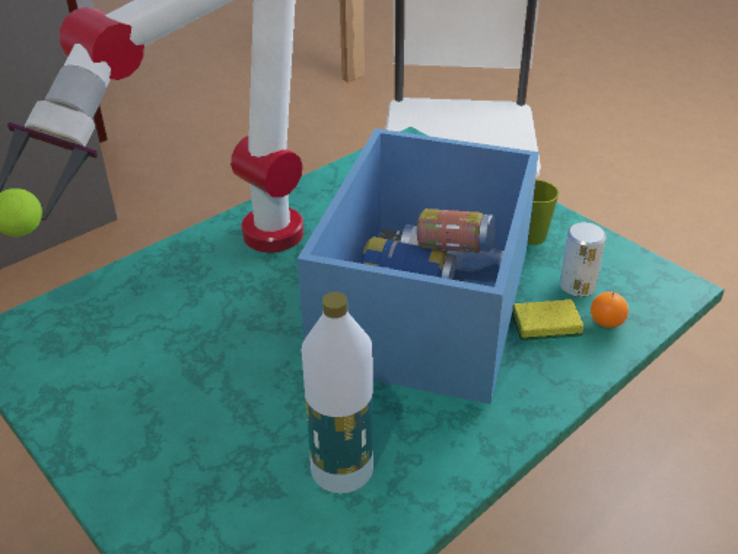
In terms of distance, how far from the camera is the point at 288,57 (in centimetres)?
137.3

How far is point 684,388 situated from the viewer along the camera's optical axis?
2.201m

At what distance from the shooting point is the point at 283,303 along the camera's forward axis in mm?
1449

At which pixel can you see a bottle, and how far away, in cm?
[339,398], 102.6 cm

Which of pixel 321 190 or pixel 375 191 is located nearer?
pixel 375 191

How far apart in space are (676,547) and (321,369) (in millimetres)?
1223

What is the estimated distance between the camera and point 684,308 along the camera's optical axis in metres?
1.425

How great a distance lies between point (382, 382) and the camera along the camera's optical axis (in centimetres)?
130.2

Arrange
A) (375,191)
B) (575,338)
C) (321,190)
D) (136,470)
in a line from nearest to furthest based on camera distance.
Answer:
1. (136,470)
2. (575,338)
3. (375,191)
4. (321,190)

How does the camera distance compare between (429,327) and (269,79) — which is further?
(269,79)

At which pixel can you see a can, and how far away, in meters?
[582, 260], 1.396 meters

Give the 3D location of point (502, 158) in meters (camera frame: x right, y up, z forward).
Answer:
(0.236, 0.210, 1.431)

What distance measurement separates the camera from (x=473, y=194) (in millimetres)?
1497

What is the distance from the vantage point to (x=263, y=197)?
150.7 centimetres

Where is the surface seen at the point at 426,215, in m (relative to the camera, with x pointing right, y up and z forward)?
(0.095, 0.102, 1.343)

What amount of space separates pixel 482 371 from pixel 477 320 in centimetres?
10.0

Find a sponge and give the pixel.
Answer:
(547, 320)

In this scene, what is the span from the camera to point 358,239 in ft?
4.771

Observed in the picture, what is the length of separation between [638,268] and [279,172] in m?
0.686

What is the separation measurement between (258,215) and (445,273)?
39.9 cm

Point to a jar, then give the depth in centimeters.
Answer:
[455,231], 131.8 centimeters
